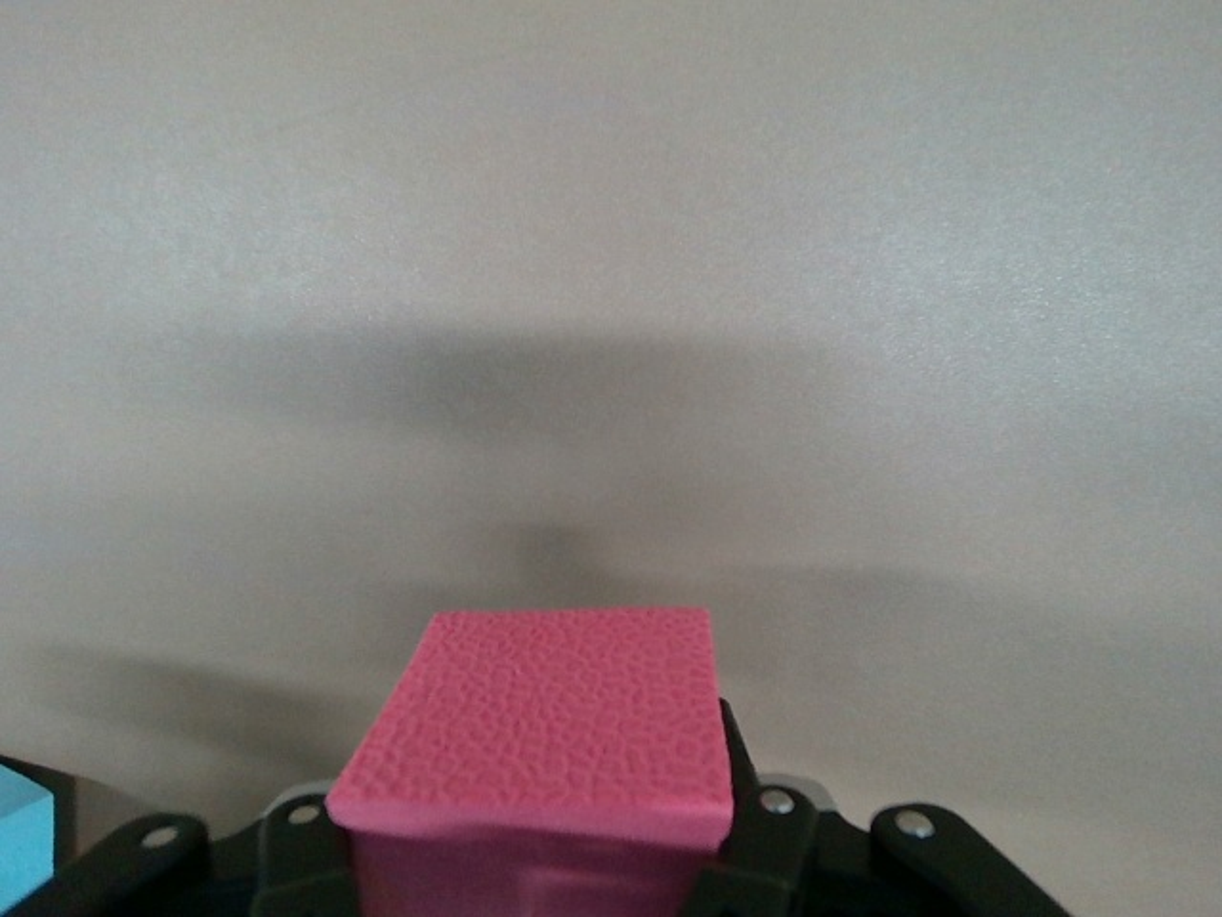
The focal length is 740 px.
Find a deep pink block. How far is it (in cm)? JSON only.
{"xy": [541, 768], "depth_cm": 10.9}
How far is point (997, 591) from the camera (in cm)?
22.4
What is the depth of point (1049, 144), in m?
0.203
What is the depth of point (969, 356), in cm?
21.5
